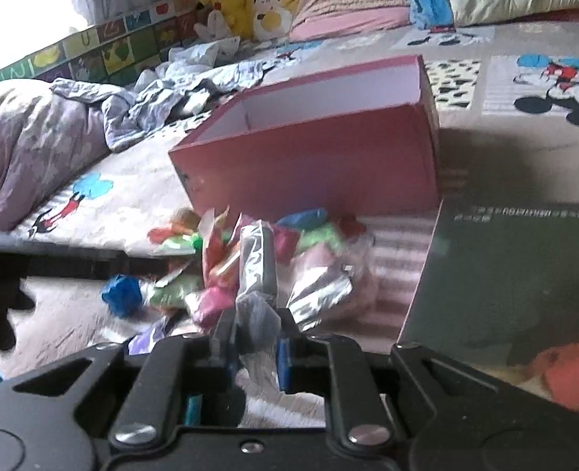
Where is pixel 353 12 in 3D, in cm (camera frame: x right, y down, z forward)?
(25.4, -82.4, 129.3)

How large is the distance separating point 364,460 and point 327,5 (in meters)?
1.618

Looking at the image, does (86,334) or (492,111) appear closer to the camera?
(86,334)

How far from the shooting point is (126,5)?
4.882 ft

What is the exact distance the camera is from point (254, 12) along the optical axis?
1.752 meters

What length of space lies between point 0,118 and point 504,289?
111.0 centimetres

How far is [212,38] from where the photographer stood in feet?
5.877

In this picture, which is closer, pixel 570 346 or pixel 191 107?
pixel 570 346

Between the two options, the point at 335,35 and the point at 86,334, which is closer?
the point at 86,334

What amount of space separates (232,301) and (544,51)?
841mm

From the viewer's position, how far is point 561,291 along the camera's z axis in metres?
0.202

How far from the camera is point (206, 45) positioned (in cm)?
144.9

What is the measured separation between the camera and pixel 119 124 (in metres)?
0.974

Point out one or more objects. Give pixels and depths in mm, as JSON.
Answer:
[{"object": "bed", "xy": [516, 161], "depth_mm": 381}, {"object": "silver packet", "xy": [258, 309], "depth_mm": 124}]

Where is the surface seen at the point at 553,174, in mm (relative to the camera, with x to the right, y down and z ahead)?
(278, -61, 342)

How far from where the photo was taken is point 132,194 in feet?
2.129

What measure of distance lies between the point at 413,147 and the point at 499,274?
14.3 cm

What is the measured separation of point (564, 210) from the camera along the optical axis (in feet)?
0.824
